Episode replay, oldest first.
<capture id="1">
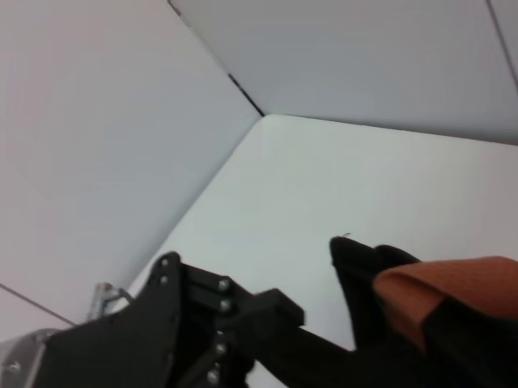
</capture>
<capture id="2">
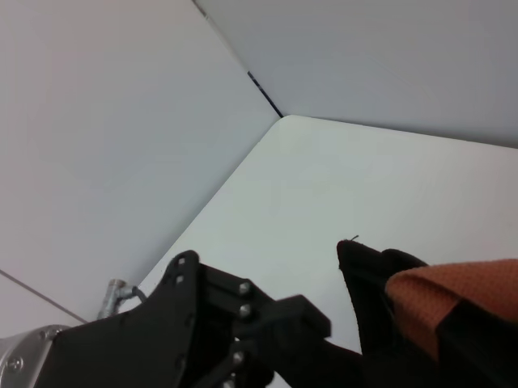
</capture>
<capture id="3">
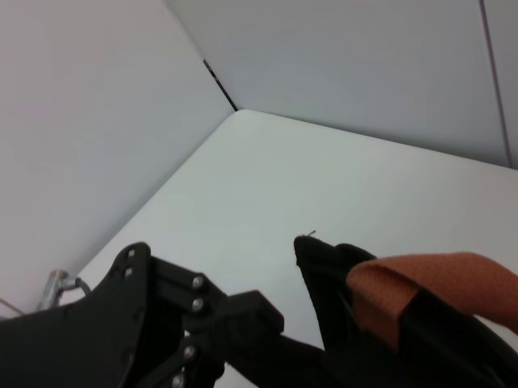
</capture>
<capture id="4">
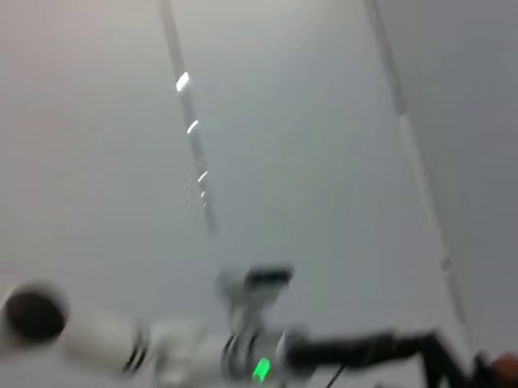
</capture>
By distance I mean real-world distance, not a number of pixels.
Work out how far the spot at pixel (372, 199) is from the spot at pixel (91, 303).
I get 501 millimetres.

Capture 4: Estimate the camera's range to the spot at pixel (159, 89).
Approximately 841 millimetres.

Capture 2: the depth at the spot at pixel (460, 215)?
The camera is 412 millimetres from the spot at pixel (460, 215).

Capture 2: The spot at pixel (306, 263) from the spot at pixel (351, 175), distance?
Looks like 114 millimetres.

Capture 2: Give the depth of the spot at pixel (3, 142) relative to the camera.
Close to 537 millimetres.

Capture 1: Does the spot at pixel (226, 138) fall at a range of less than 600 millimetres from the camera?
no

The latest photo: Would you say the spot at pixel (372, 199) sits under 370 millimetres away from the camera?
no

